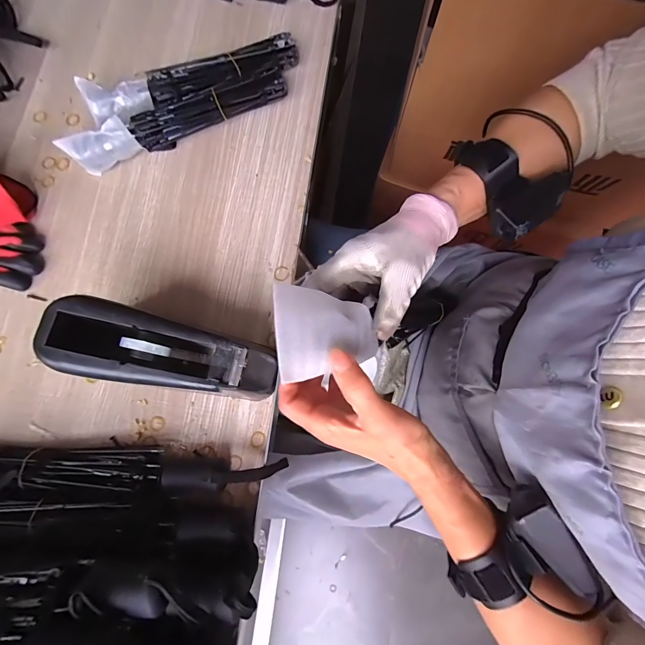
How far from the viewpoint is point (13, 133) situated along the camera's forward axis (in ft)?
1.439

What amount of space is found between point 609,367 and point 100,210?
531 millimetres

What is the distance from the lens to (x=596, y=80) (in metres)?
0.267

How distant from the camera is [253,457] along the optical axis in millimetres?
363

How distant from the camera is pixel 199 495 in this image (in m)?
0.342

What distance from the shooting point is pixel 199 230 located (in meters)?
0.417

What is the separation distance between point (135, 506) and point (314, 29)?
24.95 inches

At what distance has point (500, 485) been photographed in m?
0.315

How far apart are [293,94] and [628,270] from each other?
1.443 feet

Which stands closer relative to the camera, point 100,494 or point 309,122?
point 100,494

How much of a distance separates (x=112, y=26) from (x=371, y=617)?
1.379 metres

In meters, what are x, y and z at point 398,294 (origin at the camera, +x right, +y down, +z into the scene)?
(0.059, -0.022, 0.259)

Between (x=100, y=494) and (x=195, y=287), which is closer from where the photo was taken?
(x=100, y=494)

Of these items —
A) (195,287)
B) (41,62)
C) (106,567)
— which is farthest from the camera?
(41,62)

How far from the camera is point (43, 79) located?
0.459m

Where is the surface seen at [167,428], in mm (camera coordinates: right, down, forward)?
(-173, 118, 369)

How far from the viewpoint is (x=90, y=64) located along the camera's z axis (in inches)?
18.25

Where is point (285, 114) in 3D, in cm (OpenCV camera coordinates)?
(-5.0, -28.0, 44.5)

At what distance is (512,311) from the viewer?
0.327m

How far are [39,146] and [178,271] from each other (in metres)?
0.262

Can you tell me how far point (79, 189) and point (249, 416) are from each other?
1.204 feet

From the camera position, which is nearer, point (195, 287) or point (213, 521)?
point (213, 521)

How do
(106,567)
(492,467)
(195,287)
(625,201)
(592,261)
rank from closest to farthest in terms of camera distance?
(592,261) → (106,567) → (492,467) → (195,287) → (625,201)
